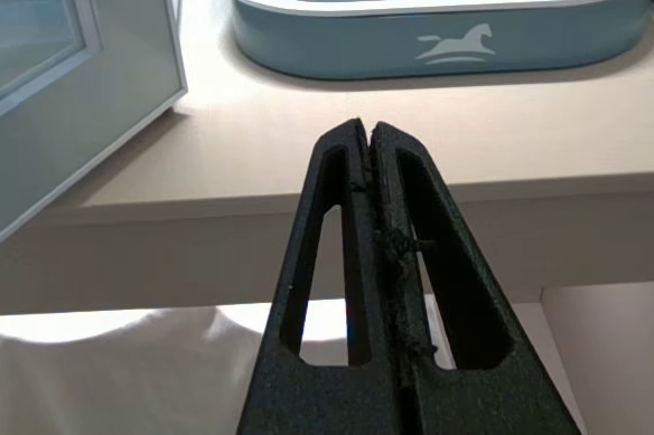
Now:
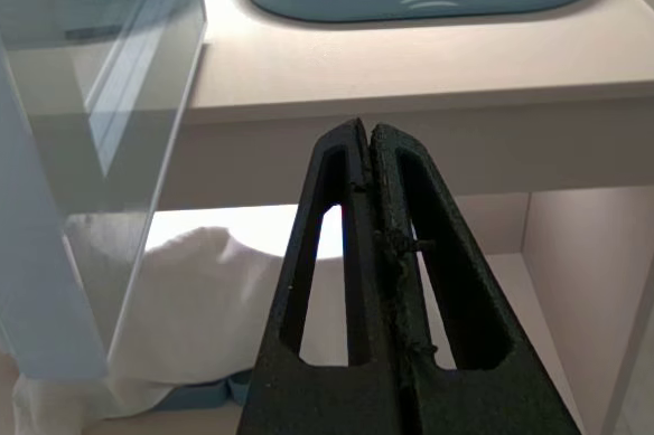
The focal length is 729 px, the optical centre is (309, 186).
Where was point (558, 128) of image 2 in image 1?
[610, 219]
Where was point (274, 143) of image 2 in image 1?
[267, 240]
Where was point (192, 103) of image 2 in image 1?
[165, 195]
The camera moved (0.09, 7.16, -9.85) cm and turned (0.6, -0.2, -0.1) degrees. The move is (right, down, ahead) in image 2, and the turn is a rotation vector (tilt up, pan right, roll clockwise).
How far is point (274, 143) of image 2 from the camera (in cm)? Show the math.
Match in image 1: (267, 240)
Lens distortion: small
With the camera's turn undone = (267, 240) rotated by (-0.6, 0.2, 0.1) degrees = (269, 248)
Disparity in y = 248 - 143 = 105 px
Pixels from centre = 248 - 186 = 62 px
Depth = (focal length * move down - pixels from centre * move ahead) / disparity = (729 * 7.16 - 62 * (-9.85)) / 105 = (5219.64 - (-610.7)) / 105 = 5830.34 / 105 = 55.5 cm
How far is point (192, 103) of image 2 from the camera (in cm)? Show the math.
Match in image 1: (165, 195)
Lens distortion: small
With the camera's turn undone = (165, 195) rotated by (-0.6, 0.2, 0.1) degrees = (168, 202)
Disparity in y = 202 - 103 = 99 px
Pixels from centre = 202 - 186 = 16 px
Depth = (focal length * move down - pixels from centre * move ahead) / disparity = (729 * 7.16 - 16 * (-9.85)) / 99 = (5219.64 - (-157.6)) / 99 = 5377.24 / 99 = 54.3 cm
